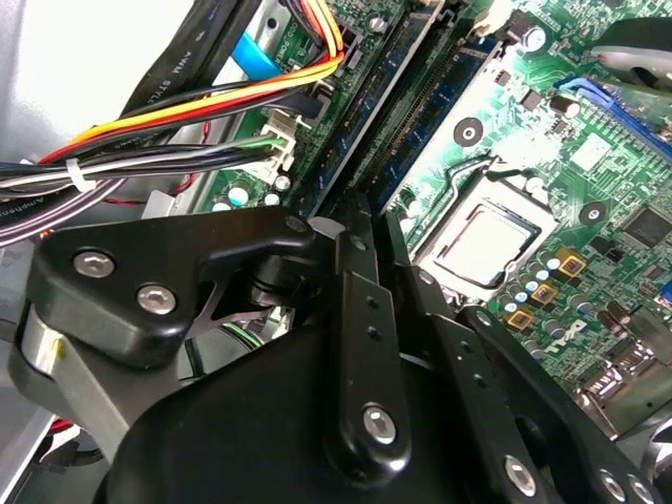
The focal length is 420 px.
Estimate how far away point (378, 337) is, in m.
0.086
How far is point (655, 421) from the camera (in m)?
0.186
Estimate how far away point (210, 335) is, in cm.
22.3
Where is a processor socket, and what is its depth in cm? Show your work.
Position in the image: (486, 236)
Edges: (450, 289), (521, 190)
Size in pixels = sqrt((521 - 450)^2 + (289 - 190)^2) = 122 px
Physical size: about 5.5 cm
Depth = focal length * physical size / size in pixels = 420 * 5.5 / 122 = 18.9 cm
